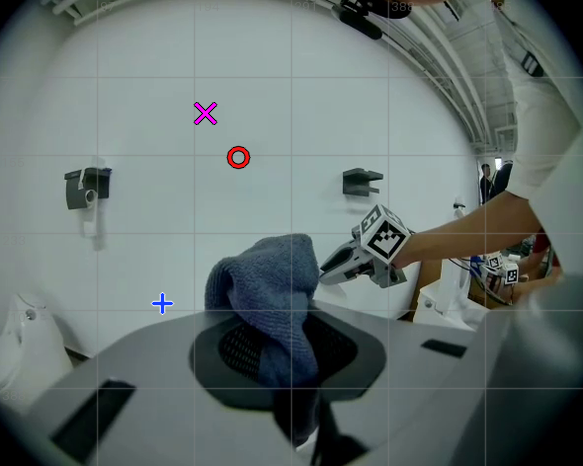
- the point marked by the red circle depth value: 0.469 metres.
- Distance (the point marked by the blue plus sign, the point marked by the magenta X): 0.744 metres.
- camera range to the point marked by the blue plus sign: 0.438 metres.
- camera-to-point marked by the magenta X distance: 0.397 metres.
